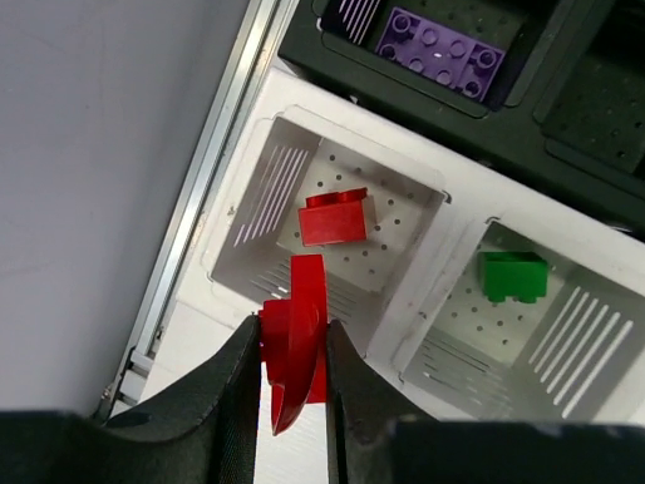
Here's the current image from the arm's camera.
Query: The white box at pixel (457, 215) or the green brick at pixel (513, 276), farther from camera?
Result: The green brick
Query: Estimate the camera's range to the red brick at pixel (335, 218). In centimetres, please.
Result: 24.1 centimetres
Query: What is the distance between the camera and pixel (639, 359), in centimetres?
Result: 18.5 centimetres
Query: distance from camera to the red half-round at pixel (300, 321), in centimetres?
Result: 13.0 centimetres
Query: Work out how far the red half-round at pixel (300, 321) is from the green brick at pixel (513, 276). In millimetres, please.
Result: 167 millimetres
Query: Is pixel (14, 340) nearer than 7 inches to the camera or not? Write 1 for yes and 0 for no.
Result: 0
